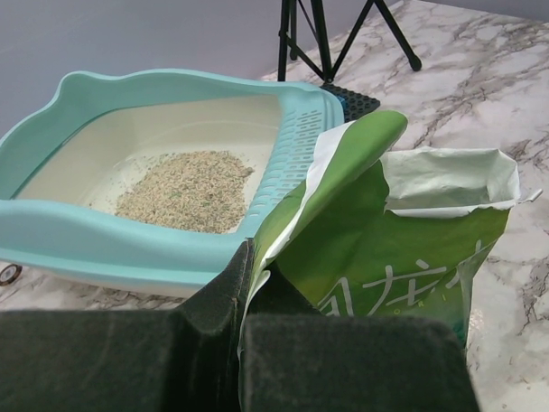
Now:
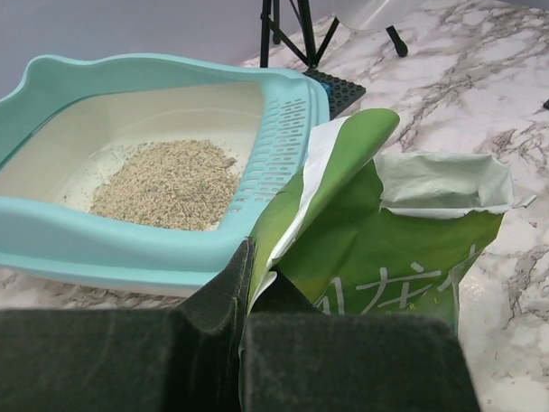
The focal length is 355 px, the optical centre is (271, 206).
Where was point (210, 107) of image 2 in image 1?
[230, 120]
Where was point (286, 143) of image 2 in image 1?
[302, 152]
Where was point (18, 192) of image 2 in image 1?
[48, 199]
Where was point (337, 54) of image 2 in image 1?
[352, 69]
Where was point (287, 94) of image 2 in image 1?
[304, 106]
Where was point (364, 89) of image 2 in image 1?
[378, 102]
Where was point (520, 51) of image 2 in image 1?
[534, 64]
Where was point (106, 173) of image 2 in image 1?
[129, 182]
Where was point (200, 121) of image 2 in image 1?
[220, 133]
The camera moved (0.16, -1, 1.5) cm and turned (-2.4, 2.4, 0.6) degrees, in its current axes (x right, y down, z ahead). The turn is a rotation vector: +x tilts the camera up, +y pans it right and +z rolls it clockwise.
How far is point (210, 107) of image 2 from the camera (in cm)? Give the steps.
Same point in image 1: (230, 120)
Lens distortion: small
Without the rotation = (230, 120) rotated by (2.4, -2.4, -0.6) degrees = (213, 104)
Disparity in x = 213 - 210 = 3 px, too small to triangulate
Depth: about 55.5 cm
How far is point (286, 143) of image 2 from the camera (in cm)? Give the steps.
Same point in image 1: (302, 152)
Lens distortion: small
Without the rotation = (302, 152) rotated by (2.4, -2.4, -0.6) degrees = (287, 137)
Disparity in y = 137 - 143 = -6 px, too small to triangulate
Depth: about 38.2 cm
